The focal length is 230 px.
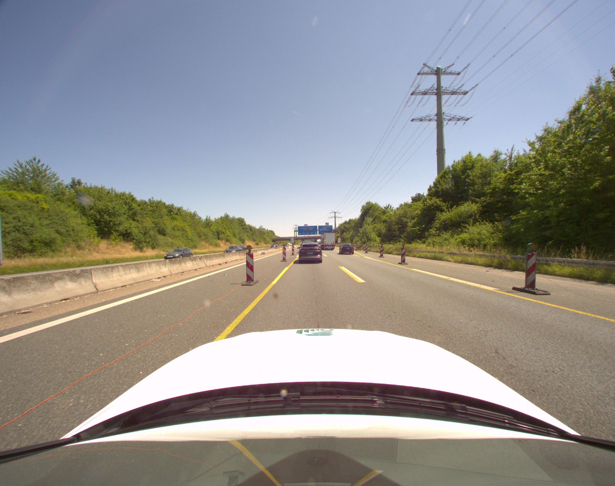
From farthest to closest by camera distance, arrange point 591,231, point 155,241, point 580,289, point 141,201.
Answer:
point 141,201
point 155,241
point 591,231
point 580,289

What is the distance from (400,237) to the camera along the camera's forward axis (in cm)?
3859

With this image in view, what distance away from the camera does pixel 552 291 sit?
703 cm

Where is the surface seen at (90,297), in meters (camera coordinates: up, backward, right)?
(-1.64, -6.89, -6.62)

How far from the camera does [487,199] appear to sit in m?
23.2

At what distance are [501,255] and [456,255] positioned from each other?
4328mm

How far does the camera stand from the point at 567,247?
14.2 m

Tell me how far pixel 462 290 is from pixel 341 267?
7.63 m

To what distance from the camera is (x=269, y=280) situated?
30.6 ft

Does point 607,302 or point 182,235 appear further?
point 182,235

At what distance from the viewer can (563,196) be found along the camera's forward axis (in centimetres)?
1249

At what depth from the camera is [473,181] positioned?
2834cm

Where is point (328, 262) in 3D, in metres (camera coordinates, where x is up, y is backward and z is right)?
(-1.63, -18.34, 1.37)

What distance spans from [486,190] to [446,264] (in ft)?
47.3

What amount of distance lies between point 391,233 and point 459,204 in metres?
13.7

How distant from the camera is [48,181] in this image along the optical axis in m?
32.8

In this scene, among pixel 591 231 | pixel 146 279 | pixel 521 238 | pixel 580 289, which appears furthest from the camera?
pixel 521 238

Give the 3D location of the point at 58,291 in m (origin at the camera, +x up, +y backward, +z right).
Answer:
(-1.37, -6.41, -7.06)

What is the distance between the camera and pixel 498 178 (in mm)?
23306

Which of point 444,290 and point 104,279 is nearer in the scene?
point 444,290

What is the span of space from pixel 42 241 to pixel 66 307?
2866 centimetres

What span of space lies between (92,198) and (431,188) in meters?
51.2

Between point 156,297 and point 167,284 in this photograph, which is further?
point 167,284
